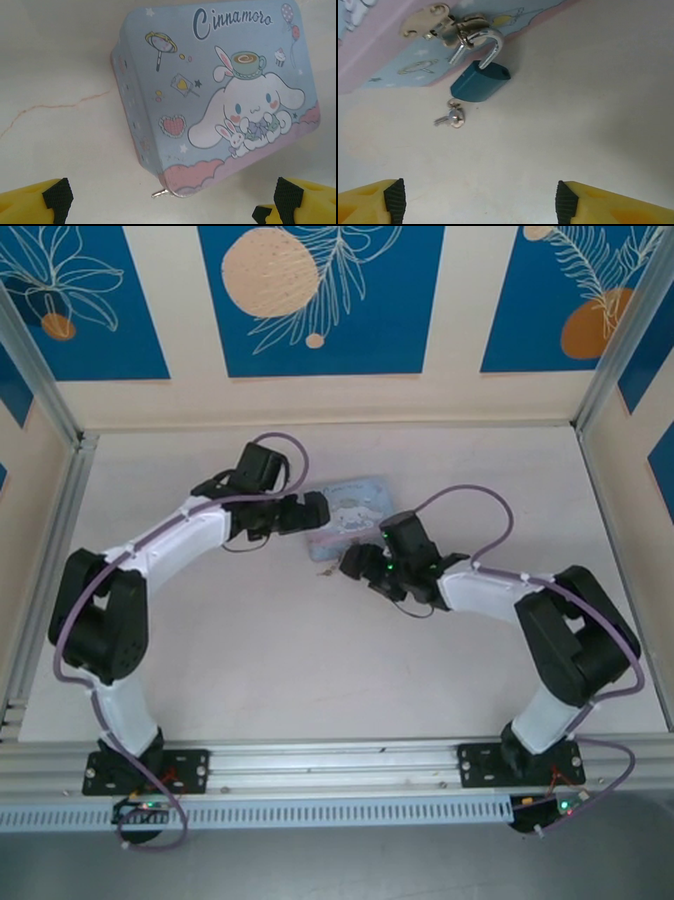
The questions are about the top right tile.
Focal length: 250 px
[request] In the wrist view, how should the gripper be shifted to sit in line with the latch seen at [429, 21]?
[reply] Correction is 1.9cm left and 6.0cm up.
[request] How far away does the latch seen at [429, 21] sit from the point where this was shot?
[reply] About 8.8cm.
